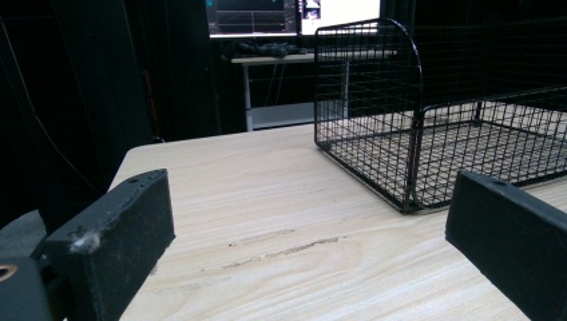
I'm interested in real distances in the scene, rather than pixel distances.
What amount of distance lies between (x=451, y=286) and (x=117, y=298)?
7.71 inches

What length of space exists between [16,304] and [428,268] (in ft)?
0.714

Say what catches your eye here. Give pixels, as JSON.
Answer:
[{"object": "wire basket", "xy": [429, 134]}]

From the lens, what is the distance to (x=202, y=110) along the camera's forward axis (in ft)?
5.872

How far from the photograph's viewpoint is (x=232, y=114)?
228.1cm

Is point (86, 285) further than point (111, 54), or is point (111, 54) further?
point (111, 54)

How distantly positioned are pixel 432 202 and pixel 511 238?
0.762ft

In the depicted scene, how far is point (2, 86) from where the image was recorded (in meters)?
1.065

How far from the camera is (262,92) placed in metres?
2.287

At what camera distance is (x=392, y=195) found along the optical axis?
28.2 cm

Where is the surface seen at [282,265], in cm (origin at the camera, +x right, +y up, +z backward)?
(-0.1, -7.6, -21.0)

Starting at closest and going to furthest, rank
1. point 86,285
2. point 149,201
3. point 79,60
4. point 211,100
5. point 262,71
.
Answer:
point 86,285
point 149,201
point 79,60
point 211,100
point 262,71

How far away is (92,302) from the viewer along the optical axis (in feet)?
0.177

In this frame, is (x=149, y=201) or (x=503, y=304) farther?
(x=503, y=304)

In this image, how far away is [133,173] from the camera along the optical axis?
38.7 cm

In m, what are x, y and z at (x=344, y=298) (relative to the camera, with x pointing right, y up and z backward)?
(0.038, -0.086, -0.180)

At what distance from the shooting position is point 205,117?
180.3 cm

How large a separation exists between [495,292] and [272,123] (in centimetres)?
186.6
